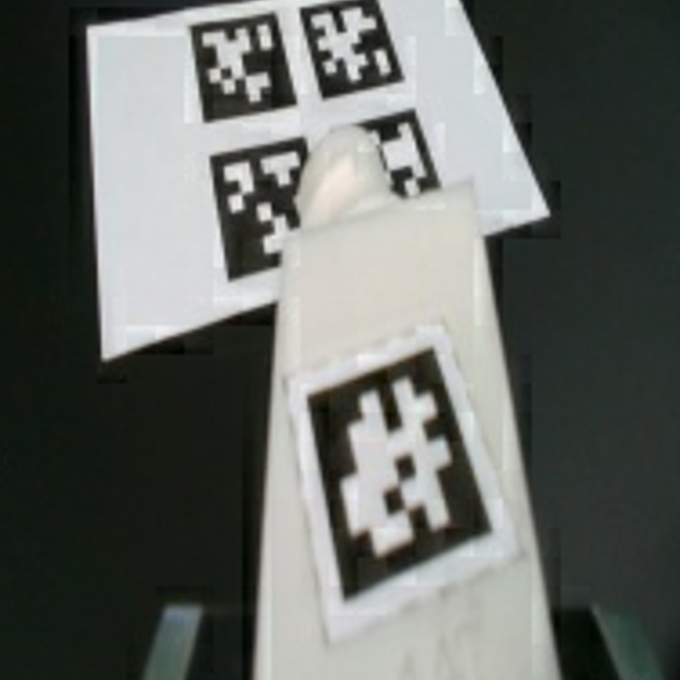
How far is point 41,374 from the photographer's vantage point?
0.754 ft

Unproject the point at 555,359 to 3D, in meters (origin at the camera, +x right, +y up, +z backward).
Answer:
(0.095, -0.005, -0.249)

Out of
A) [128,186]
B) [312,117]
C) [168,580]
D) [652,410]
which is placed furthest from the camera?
[312,117]

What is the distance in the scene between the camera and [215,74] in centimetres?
30.8

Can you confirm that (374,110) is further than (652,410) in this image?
Yes

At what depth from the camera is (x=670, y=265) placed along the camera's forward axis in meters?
0.276

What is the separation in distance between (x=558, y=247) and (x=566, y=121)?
0.061 m

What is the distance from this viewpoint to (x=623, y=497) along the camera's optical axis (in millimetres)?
224

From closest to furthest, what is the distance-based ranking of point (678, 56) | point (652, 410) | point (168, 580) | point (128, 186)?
1. point (168, 580)
2. point (652, 410)
3. point (128, 186)
4. point (678, 56)

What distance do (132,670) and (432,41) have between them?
248mm

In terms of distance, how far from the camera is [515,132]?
0.308 m

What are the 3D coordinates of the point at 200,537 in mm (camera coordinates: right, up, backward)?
(-50, -40, -208)

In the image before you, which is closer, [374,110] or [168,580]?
[168,580]

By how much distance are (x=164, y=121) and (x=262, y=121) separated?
48 mm

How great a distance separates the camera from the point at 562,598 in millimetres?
206

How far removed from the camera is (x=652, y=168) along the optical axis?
304 millimetres

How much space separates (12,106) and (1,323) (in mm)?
82

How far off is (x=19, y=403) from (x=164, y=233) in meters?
0.071

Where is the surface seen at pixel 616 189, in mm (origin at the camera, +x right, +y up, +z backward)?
(145, 44, -295)

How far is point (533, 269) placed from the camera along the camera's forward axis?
0.885 feet

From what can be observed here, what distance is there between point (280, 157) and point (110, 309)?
0.091 metres

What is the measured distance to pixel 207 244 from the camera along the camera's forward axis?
262mm
